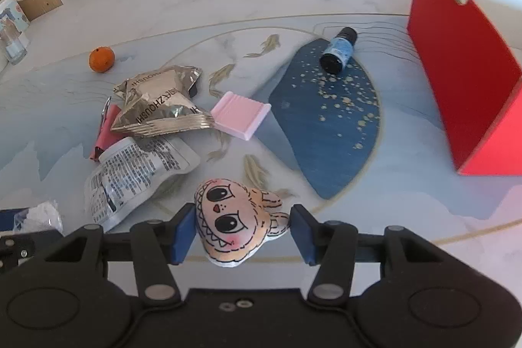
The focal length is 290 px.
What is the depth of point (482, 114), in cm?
14.7
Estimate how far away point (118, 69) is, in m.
0.34
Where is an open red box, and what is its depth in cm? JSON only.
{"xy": [473, 89], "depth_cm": 15.7}
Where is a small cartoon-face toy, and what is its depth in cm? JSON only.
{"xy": [238, 221], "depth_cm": 13.2}
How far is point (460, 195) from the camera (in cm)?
17.5
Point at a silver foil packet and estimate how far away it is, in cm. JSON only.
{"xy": [159, 104], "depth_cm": 23.5}
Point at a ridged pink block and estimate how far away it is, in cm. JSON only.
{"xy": [240, 114], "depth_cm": 25.1}
